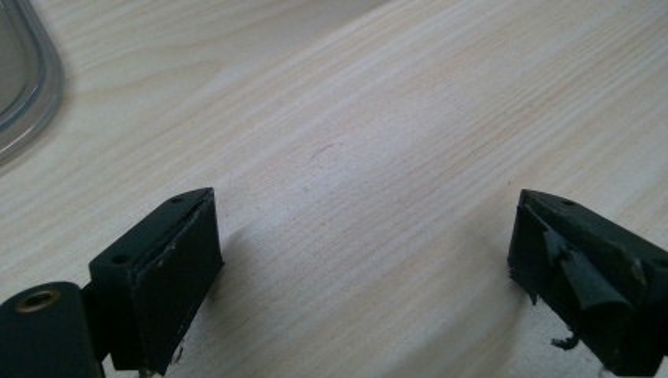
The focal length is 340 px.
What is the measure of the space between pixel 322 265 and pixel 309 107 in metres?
0.059

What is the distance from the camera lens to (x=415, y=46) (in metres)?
0.141

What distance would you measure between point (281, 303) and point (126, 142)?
8.0cm

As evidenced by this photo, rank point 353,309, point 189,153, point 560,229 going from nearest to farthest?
point 560,229 < point 353,309 < point 189,153

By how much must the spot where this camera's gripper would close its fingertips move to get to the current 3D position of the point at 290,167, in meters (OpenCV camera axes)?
(-0.024, -0.015, 0.001)

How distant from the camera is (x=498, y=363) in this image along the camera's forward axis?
0.088 m

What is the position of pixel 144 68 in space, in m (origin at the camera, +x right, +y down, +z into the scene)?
(-0.076, -0.049, 0.136)

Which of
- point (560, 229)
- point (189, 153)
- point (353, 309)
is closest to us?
point (560, 229)

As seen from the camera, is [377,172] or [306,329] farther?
[377,172]

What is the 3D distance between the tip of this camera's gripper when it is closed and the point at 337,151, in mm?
22

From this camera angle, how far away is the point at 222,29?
0.481ft

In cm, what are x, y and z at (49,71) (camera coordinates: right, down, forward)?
(-10.7, -4.4, 12.7)

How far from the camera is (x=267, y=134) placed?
121mm

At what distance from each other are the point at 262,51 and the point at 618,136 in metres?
0.137

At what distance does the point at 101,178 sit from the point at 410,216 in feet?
0.335

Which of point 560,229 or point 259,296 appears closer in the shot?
point 560,229

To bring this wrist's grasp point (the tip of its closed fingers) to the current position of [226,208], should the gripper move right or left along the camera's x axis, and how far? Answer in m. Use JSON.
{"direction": "left", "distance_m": 0.044}

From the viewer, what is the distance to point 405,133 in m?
0.121

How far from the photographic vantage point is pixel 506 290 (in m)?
0.096

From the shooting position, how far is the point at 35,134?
0.120 metres

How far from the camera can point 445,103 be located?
0.418 ft

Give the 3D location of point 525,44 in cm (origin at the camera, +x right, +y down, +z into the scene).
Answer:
(8.0, -6.0, 14.2)

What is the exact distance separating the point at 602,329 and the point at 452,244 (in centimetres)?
4.4

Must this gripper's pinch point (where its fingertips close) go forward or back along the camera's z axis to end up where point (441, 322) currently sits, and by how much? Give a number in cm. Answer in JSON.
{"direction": "back", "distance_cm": 2.1}

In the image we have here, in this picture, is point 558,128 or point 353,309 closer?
point 353,309

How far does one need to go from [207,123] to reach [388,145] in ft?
0.214

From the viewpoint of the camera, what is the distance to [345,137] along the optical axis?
0.120 metres
